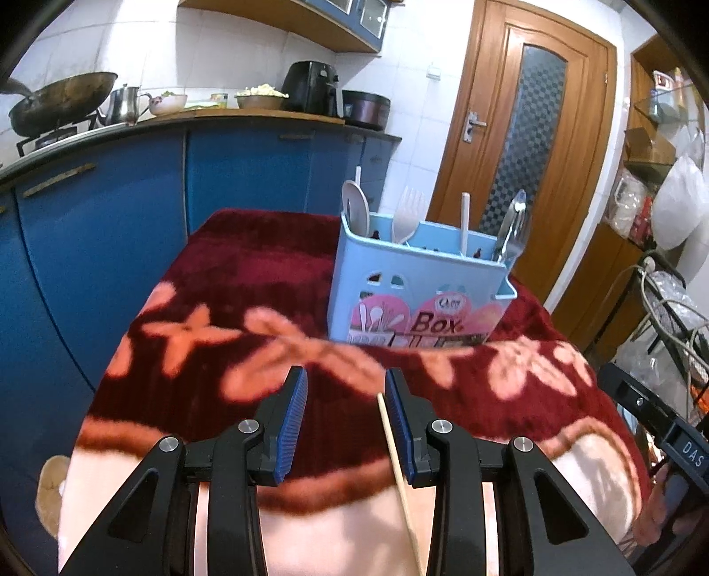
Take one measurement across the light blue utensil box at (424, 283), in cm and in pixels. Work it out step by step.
Physical size ≈ 12.6 cm
Edges: (416, 347), (432, 222)
Size in the image = sqrt((432 - 416)^2 + (347 - 222)^2) = 126 px
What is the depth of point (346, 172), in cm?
107.5
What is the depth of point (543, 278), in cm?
128.1
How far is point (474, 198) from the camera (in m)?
1.310
